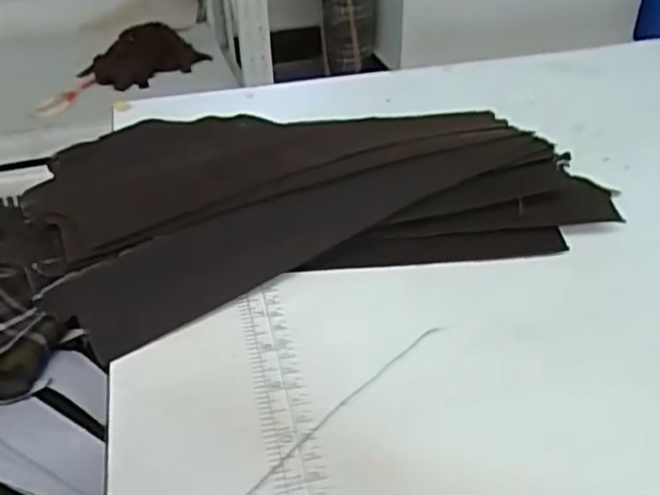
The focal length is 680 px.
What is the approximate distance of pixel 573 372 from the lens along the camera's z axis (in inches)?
12.82

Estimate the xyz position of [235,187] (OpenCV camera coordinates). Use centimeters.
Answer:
(-5.4, -3.4, 38.9)

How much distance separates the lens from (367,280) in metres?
0.38

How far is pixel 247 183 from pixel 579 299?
0.639 ft

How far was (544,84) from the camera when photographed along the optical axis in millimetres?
575

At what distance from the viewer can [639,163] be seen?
47.4 centimetres

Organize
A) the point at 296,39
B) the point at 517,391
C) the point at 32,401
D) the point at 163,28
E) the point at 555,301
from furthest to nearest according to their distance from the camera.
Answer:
the point at 296,39
the point at 163,28
the point at 32,401
the point at 555,301
the point at 517,391

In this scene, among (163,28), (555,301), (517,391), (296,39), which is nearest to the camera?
(517,391)

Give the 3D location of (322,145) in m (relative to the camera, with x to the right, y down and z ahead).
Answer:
(-0.005, -0.063, 0.416)

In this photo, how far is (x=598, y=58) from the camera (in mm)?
584

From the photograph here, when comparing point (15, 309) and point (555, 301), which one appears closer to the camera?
point (555, 301)

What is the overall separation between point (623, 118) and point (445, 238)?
0.22 metres

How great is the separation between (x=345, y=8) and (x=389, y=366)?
2.21 m

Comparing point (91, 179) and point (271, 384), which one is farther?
point (91, 179)

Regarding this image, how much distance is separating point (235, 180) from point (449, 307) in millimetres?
142

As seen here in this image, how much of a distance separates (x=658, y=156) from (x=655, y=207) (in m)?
0.07

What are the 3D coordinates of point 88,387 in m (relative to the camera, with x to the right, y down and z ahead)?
(-0.191, 0.111, 0.543)

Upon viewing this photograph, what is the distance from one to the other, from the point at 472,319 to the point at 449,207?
0.240ft

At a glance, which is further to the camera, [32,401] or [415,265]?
[32,401]

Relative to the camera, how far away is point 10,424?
0.52 meters

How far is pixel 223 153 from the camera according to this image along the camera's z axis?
1.370ft

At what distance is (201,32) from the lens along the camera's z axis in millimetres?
2302

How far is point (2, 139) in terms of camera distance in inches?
66.00
